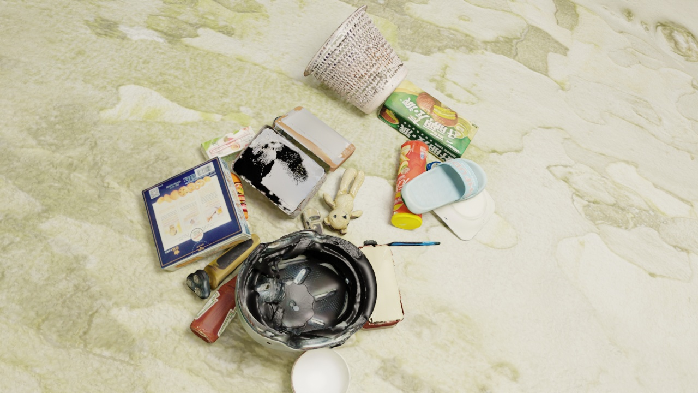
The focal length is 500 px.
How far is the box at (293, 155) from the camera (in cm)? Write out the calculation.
Edge pixels: (324, 122), (261, 194)
True size across the view ≈ 21.4 cm
Apparent size = √((324 − 261)² + (194 − 122)²) = 96 px
Distance = focal length × true size / apparent size = 500 × 21.4 / 96 = 111.5 cm
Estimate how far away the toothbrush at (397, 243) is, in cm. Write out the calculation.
Edge pixels: (363, 243), (440, 243)
True size across the view ≈ 17.7 cm
Apparent size = 440 − 363 = 77 px
Distance = focal length × true size / apparent size = 500 × 17.7 / 77 = 114.9 cm
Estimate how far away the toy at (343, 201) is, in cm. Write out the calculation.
Edge pixels: (347, 168), (343, 235)
True size across the view ≈ 15.1 cm
Apparent size = √((347 − 343)² + (235 − 168)²) = 67 px
Distance = focal length × true size / apparent size = 500 × 15.1 / 67 = 112.7 cm
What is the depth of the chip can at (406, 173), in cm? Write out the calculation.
Edge pixels: (413, 140), (405, 229)
True size across the view ≈ 21.3 cm
Apparent size = √((413 − 405)² + (229 − 140)²) = 89 px
Distance = focal length × true size / apparent size = 500 × 21.3 / 89 = 119.7 cm
